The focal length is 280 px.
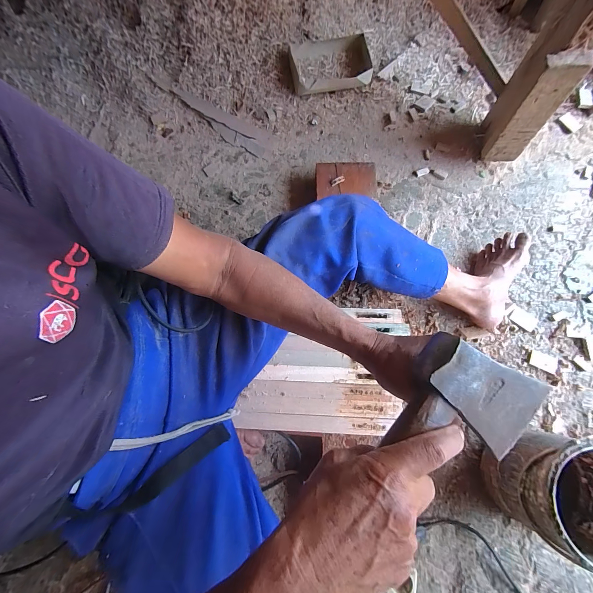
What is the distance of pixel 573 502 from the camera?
0.553 meters

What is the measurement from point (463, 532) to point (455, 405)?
553mm

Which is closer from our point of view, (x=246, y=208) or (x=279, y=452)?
(x=279, y=452)

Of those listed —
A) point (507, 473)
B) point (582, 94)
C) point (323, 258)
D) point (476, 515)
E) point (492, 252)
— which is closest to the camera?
point (323, 258)

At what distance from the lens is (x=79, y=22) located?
844 mm

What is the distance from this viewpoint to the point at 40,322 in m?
0.189

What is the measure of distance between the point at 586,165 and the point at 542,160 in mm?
108

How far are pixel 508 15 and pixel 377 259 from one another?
1.038m

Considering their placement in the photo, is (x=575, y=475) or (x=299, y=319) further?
(x=575, y=475)

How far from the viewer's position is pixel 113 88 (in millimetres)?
842

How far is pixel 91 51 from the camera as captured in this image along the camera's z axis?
82.8cm

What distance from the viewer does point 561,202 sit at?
0.737m

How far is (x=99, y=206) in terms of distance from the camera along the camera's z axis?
0.222 meters

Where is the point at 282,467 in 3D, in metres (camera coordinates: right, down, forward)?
(-0.031, 0.371, 0.611)

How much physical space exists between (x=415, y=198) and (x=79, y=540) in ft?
2.965

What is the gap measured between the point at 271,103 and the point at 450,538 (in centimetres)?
114.5

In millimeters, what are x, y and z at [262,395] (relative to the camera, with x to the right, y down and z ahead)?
(-63, 184, 521)

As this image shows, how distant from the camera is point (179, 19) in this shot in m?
0.780

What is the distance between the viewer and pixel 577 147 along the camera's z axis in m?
0.764

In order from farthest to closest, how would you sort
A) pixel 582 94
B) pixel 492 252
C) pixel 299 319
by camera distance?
1. pixel 582 94
2. pixel 492 252
3. pixel 299 319

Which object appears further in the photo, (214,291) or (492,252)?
(492,252)

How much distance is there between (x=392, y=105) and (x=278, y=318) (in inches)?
30.98

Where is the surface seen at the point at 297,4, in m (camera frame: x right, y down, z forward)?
(0.004, -0.840, 0.810)
